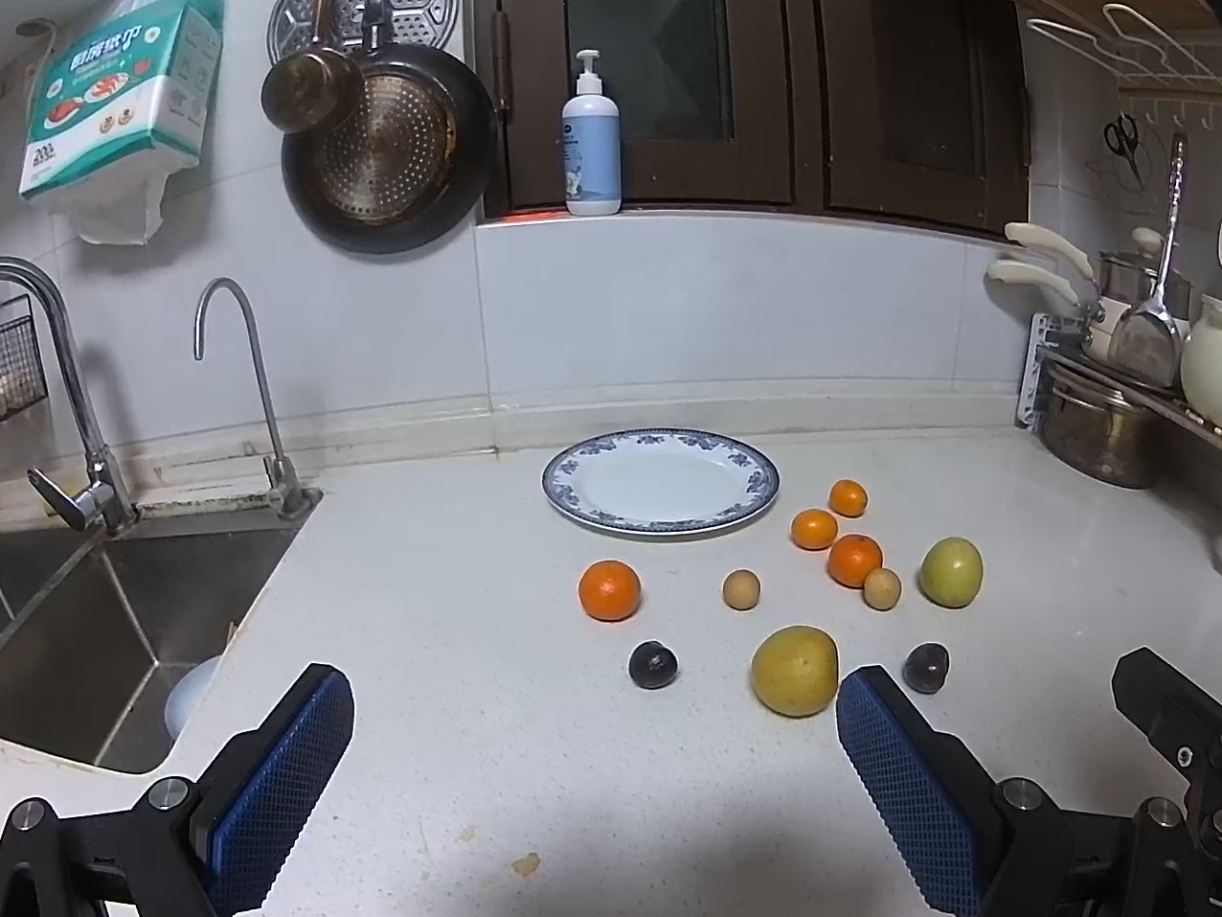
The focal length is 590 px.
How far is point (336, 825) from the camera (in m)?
0.241
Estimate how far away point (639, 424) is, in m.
0.648
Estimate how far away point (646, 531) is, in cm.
45.7
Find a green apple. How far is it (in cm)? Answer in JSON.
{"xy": [952, 573], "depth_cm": 35.2}
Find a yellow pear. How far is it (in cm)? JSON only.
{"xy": [794, 672], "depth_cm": 28.1}
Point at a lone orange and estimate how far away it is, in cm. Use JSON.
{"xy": [609, 590], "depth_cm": 37.0}
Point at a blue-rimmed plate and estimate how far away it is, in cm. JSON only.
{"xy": [736, 514], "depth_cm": 47.6}
